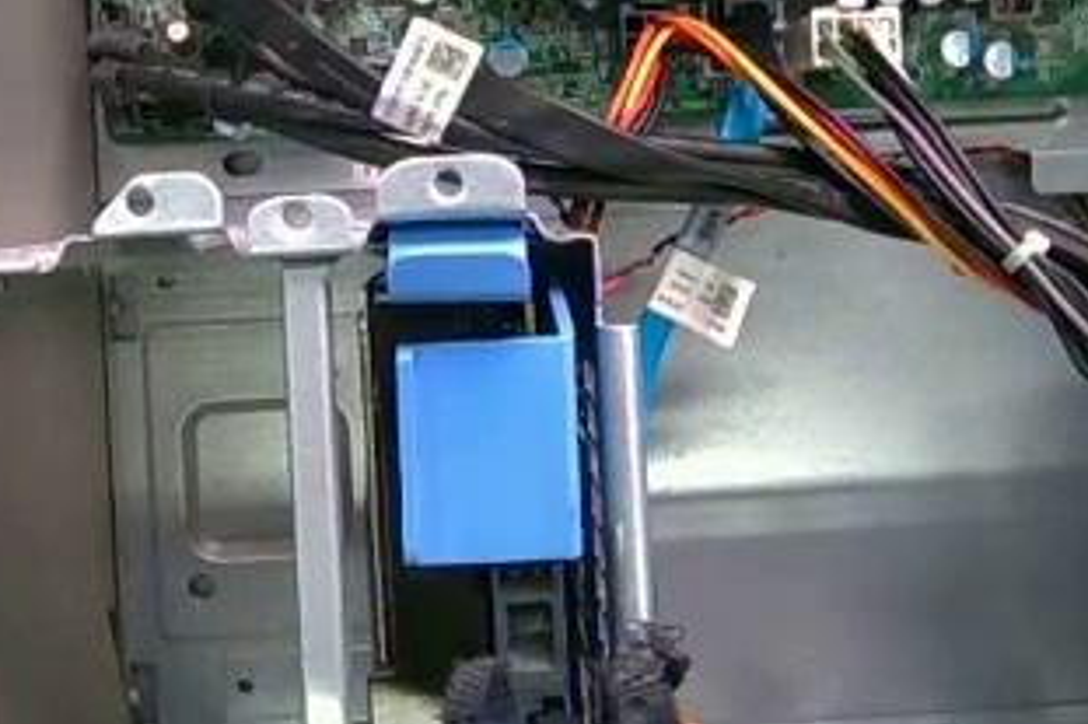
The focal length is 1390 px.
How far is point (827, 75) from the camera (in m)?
0.290
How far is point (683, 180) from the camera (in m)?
0.246
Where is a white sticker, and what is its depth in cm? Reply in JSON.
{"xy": [435, 61], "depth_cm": 23.2}
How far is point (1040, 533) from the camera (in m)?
0.319
